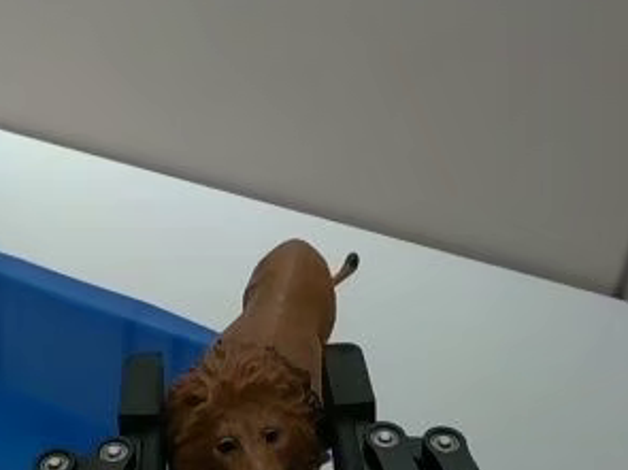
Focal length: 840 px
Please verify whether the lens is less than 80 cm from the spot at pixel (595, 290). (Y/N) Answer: Y
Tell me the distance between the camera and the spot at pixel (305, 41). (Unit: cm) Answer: Approximately 55.4 cm.
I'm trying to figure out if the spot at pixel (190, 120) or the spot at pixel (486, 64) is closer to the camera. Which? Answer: the spot at pixel (486, 64)
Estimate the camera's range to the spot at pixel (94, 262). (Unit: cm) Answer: The camera is 51.7 cm from the spot at pixel (94, 262).
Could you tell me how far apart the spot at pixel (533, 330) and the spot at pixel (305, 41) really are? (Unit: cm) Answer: The distance is about 23.1 cm.
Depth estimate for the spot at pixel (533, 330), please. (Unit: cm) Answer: About 51.9 cm.
